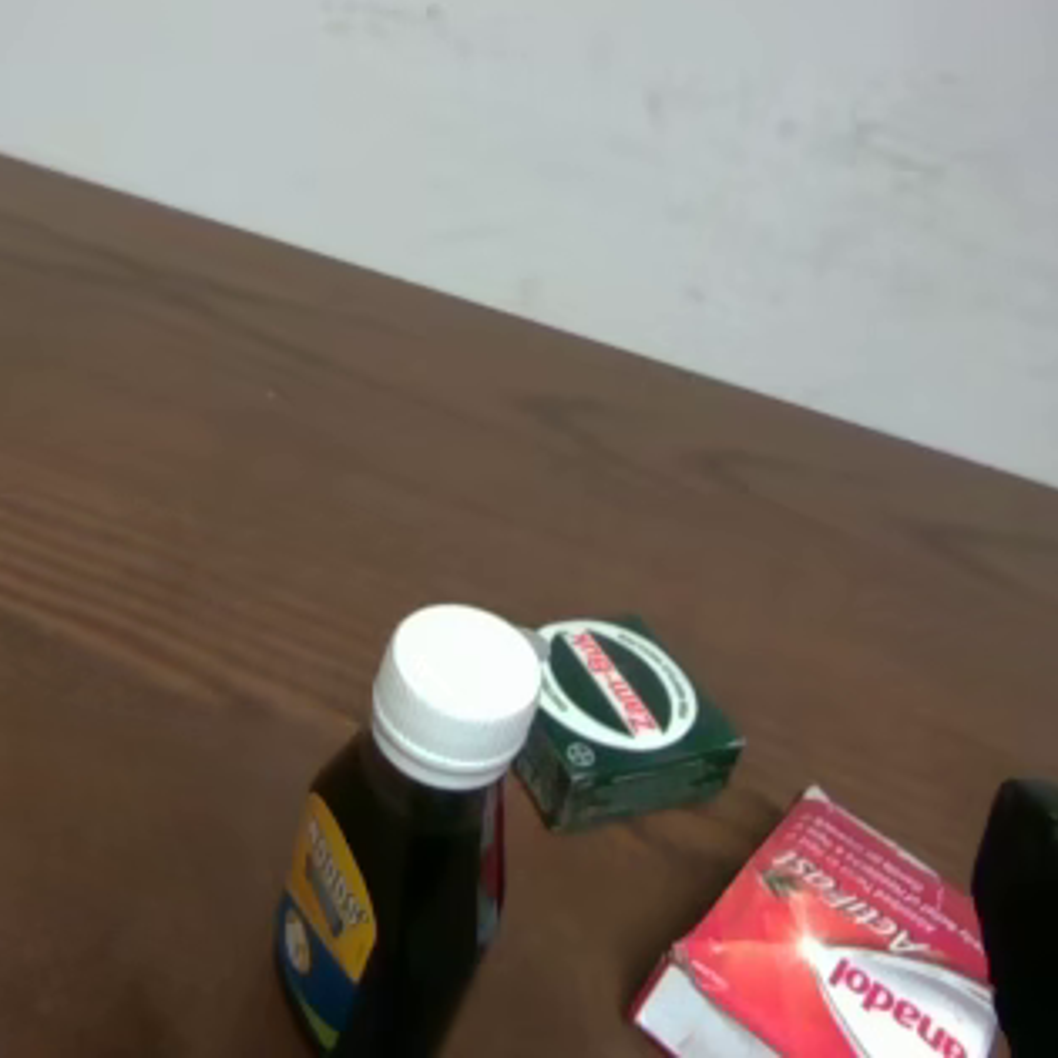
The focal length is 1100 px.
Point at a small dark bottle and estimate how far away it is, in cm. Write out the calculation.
Location: (394, 878)
Edge pixels: (305, 806), (503, 860)
Span in the image = sqrt((503 - 305)**2 + (860 - 806)**2) = 205 px
Real span ~ 4.1 cm
Distance from the camera = focal length * real span / span in the image = 1100 * 4.1 / 205 = 22.0 cm
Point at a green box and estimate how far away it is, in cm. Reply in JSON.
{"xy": [633, 750], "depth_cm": 31.4}
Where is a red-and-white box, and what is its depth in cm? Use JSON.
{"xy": [824, 968], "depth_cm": 25.5}
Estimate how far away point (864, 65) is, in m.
0.518
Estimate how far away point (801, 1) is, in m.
0.512
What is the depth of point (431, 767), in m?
0.192
